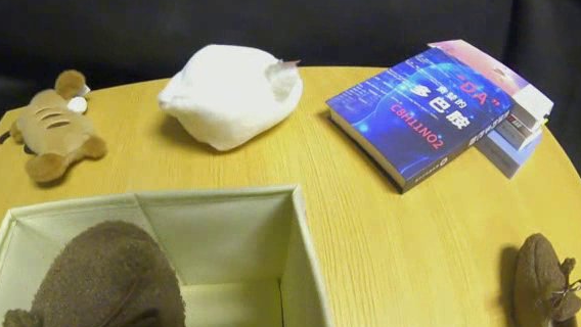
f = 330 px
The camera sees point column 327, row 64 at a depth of 706 mm.
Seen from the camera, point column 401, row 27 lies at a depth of 677 mm.
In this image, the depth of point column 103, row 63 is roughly 568 mm.
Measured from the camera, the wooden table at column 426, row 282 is 329 mm away.
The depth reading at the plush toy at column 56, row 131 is 379 mm.
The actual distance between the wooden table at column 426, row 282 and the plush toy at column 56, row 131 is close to 515 mm.
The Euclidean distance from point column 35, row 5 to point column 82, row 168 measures 386 mm.
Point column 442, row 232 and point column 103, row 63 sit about 658 mm from each other.
